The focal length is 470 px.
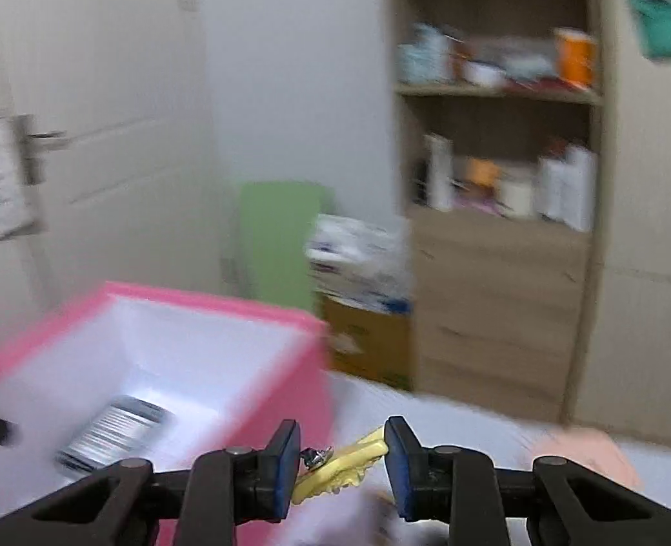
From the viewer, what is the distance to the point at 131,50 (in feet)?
4.367

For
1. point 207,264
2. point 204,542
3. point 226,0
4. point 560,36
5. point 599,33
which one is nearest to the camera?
point 204,542

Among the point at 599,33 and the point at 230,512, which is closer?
the point at 230,512

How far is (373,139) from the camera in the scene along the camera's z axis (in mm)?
1460

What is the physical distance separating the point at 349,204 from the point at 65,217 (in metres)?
0.904

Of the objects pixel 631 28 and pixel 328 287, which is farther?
pixel 328 287

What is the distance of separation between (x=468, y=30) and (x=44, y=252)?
1293mm

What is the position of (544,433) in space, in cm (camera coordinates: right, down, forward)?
(15.6, 11.5, 31.8)

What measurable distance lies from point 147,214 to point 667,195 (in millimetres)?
1457

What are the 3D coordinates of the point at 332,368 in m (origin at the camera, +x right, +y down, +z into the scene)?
(-0.010, 0.330, 1.648)

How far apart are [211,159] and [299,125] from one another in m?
0.368

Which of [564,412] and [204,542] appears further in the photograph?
[564,412]

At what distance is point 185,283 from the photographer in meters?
1.679

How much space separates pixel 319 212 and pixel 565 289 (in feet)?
2.876

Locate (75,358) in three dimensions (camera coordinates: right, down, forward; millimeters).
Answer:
(-212, 64, 346)

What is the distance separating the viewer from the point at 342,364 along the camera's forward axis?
63.49 inches

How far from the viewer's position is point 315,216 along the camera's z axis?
163.3cm

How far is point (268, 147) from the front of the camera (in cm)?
166.9

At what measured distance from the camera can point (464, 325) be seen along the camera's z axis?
1.176 metres

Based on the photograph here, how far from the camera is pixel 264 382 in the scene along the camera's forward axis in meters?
0.240

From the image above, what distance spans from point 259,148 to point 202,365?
1.448 meters

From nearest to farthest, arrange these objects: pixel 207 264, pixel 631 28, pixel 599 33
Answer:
1. pixel 631 28
2. pixel 599 33
3. pixel 207 264

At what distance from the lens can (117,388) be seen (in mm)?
386
